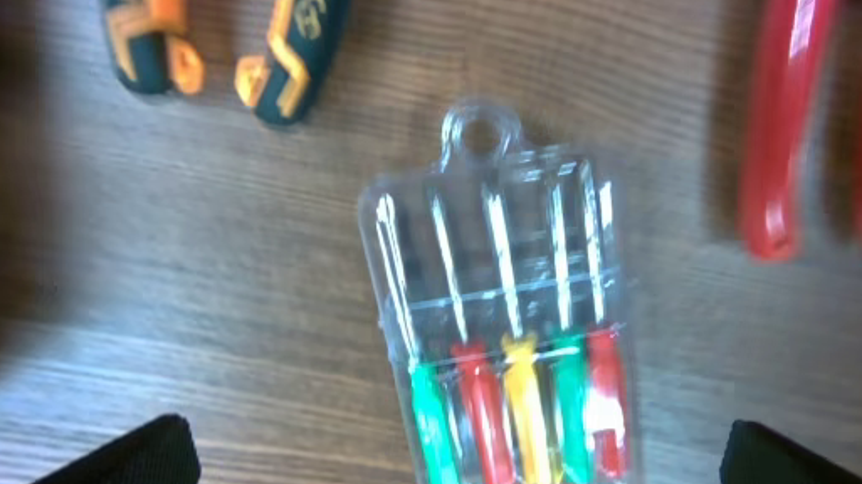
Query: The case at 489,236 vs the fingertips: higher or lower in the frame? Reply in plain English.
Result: In the frame, the case at 489,236 appears higher than the fingertips.
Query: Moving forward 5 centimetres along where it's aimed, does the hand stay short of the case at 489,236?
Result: yes
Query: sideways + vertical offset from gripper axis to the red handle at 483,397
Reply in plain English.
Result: To center the red handle at 483,397 on the tool axis, the gripper moves 0.007 metres right and 0.048 metres down.
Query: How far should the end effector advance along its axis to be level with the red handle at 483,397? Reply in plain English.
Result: The red handle at 483,397 lies ahead of the gripper tips, along the gripper axis, by 0.069 metres.
